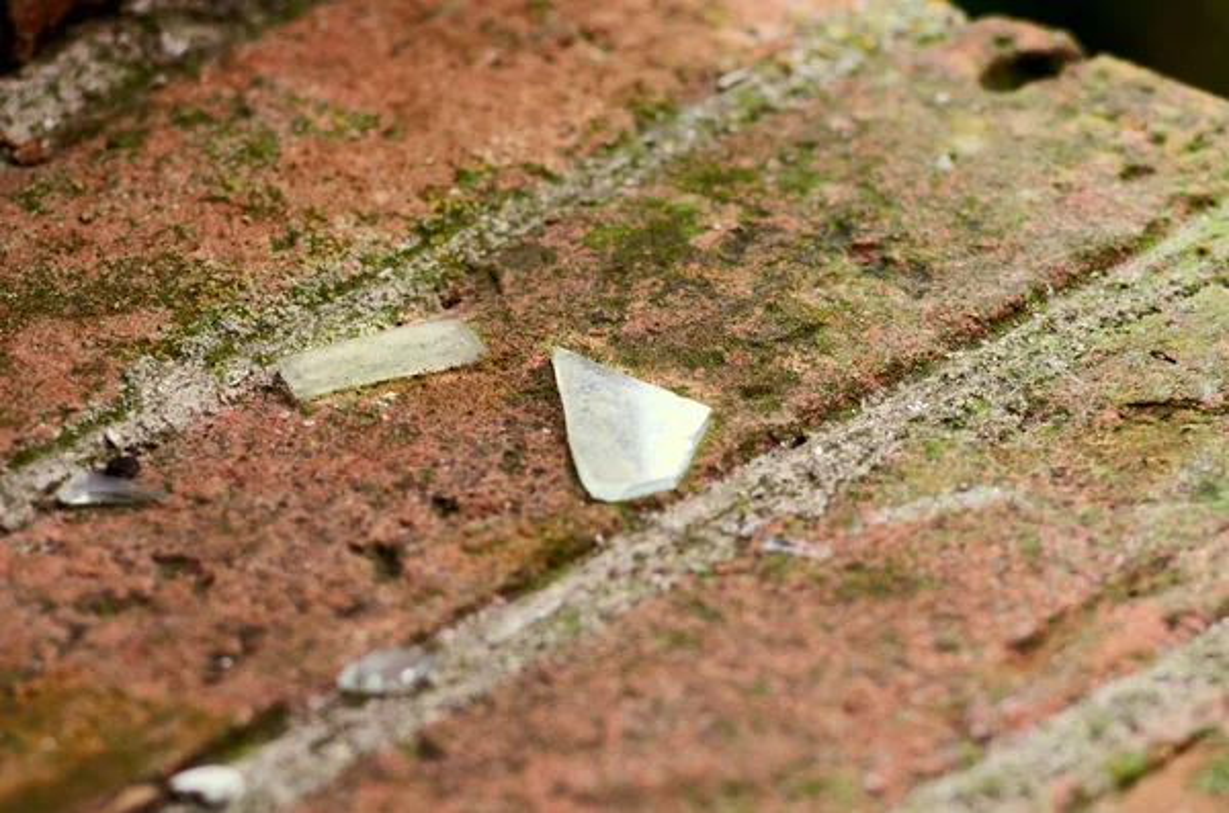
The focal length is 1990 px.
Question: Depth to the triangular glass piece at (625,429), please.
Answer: 26.7 cm.

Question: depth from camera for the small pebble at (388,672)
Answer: 23.7 cm.

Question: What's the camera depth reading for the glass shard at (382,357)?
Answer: 28.2 cm.

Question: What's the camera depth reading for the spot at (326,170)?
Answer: 31.4 cm.

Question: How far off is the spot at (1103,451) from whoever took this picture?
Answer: 26.6 cm.

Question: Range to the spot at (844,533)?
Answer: 25.5 cm.

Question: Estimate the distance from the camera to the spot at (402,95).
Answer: 33.4 cm.

